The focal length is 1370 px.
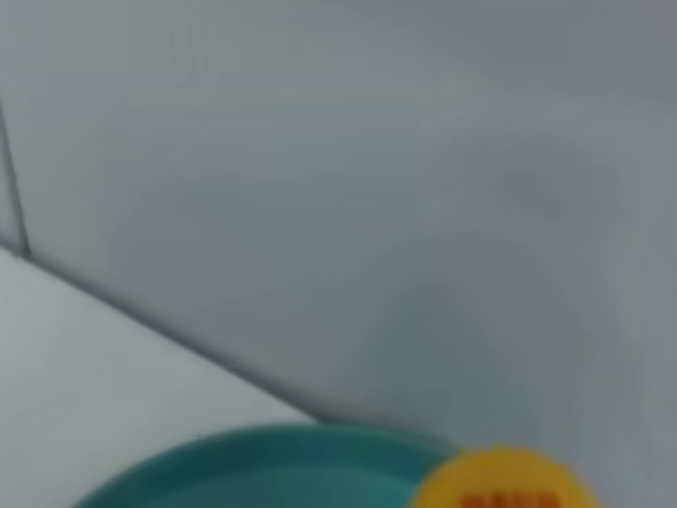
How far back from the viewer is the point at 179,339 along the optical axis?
449mm

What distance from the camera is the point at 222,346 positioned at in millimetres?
435

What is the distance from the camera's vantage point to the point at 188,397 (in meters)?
0.441

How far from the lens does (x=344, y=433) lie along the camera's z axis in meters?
0.421

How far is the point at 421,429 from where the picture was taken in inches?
15.99

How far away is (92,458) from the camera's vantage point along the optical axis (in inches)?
16.85

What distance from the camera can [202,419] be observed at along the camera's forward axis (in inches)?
17.21

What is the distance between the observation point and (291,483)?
422mm
